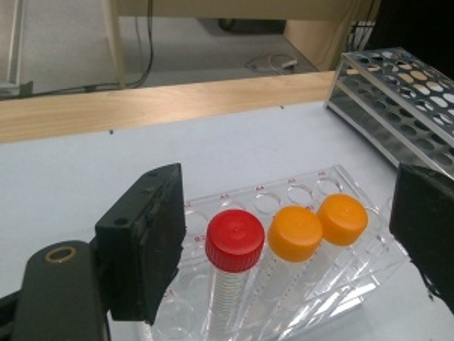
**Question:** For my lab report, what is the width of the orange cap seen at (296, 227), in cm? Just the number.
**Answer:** 2.0

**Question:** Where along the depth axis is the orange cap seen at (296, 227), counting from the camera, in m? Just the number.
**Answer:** 0.128

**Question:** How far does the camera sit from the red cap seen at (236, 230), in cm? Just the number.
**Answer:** 11.5

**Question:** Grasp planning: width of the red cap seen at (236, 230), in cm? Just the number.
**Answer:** 1.9

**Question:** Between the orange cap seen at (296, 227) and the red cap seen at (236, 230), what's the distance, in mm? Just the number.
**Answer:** 26

